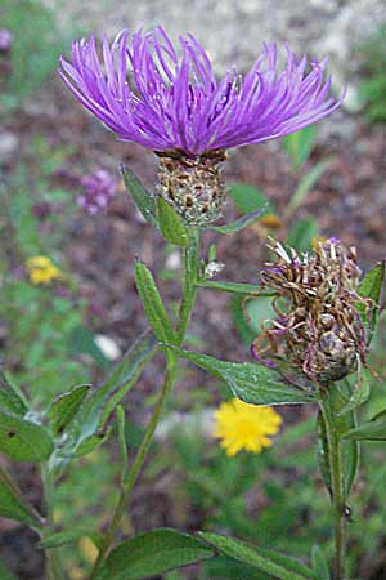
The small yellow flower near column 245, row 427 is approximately 0.017 m in width.
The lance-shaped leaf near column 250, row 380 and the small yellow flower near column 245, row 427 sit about 0.110 m from each other.
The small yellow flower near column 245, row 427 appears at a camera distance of 0.305 m.
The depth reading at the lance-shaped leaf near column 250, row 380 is 0.197 m.
